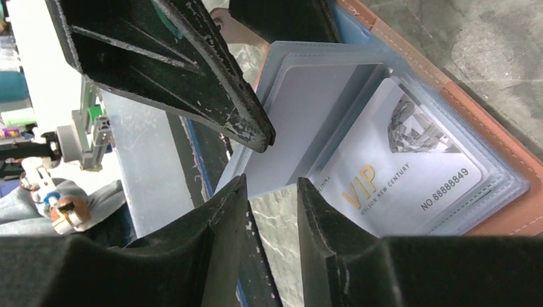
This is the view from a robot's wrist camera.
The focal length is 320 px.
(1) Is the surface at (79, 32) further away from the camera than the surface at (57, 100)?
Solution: no
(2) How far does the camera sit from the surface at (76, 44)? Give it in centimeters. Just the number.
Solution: 11.7
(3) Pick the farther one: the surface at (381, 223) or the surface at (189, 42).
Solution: surface at (381, 223)
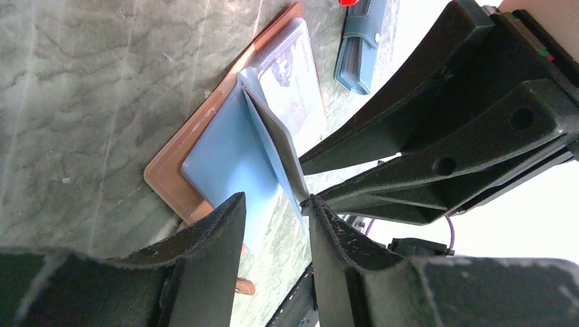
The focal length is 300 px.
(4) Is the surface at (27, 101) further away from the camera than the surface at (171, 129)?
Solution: no
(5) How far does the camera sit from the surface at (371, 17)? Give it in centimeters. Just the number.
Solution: 29.5
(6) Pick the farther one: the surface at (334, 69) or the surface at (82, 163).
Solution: surface at (334, 69)
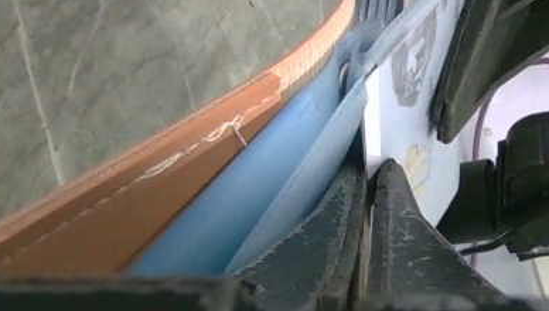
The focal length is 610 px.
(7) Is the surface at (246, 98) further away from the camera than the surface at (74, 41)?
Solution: no
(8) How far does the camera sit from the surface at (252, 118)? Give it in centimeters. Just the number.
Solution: 11.0
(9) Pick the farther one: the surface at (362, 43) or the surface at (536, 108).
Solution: surface at (536, 108)
